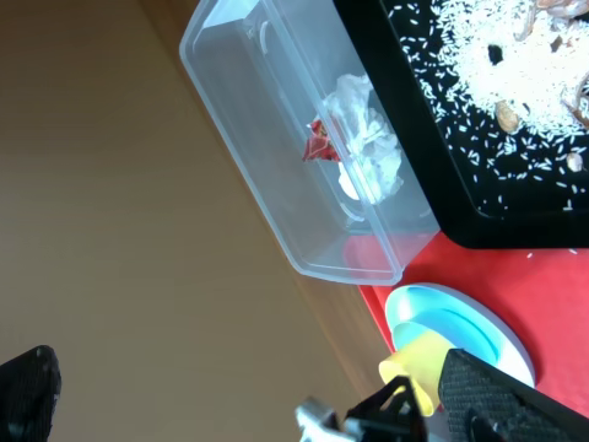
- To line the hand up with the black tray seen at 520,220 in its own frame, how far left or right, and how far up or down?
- right: 23.3 centimeters / down: 7.1 centimeters
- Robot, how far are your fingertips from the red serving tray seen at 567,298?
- 37.9 centimeters
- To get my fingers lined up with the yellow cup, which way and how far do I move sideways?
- right: 18.4 centimeters
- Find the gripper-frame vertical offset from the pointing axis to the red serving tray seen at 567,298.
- down: 13.7 centimeters
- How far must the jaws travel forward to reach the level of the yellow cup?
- 26.5 centimeters
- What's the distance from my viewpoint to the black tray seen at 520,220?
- 34.1 centimeters
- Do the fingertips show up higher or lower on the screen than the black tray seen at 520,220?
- lower
